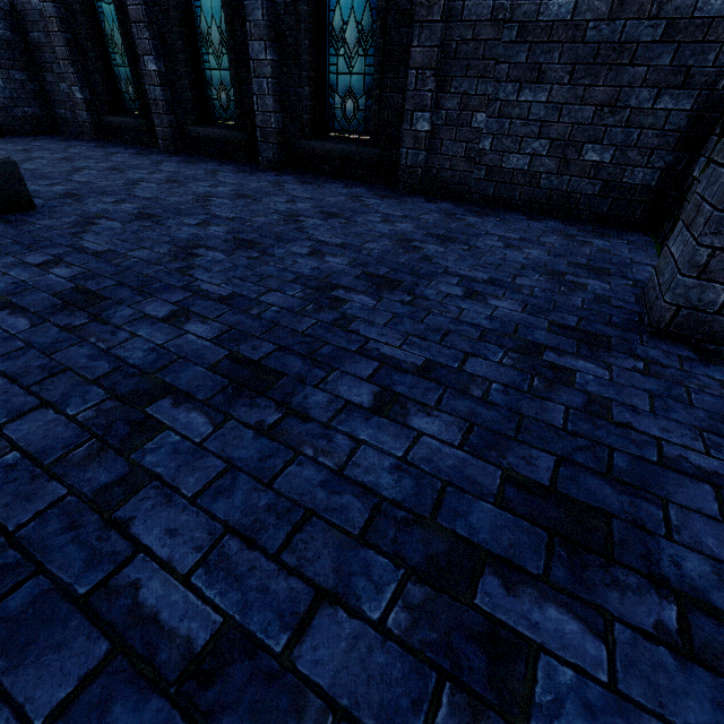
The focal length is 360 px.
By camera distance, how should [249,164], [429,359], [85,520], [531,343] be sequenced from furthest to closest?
[249,164], [531,343], [429,359], [85,520]

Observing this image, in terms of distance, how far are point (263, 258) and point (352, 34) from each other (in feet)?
16.5

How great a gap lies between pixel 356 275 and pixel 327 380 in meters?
1.42

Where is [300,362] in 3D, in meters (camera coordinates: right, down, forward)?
(-0.34, 0.00, 1.98)

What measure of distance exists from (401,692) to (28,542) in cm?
119

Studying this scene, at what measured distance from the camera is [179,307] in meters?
2.41

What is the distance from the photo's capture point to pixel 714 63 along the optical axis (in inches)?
151

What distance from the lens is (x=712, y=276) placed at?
7.11 ft

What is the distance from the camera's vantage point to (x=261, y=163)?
7.14 meters

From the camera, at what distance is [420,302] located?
2.67 meters

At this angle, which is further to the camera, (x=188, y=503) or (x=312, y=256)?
(x=312, y=256)

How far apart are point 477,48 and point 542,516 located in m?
5.84

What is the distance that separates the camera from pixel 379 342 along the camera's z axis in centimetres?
219

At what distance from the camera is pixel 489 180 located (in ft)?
17.7

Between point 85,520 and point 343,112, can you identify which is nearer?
point 85,520

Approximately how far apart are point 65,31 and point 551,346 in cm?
1230

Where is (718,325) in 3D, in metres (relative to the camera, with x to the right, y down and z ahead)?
(2.23, -0.23, 2.26)

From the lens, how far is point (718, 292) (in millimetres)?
2186

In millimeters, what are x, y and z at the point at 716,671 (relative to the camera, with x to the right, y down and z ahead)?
(939, 819, 958)

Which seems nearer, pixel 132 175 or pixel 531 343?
pixel 531 343

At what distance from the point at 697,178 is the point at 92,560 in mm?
5642

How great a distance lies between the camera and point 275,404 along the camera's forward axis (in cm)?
170

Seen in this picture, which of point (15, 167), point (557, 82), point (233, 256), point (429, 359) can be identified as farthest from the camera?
point (557, 82)
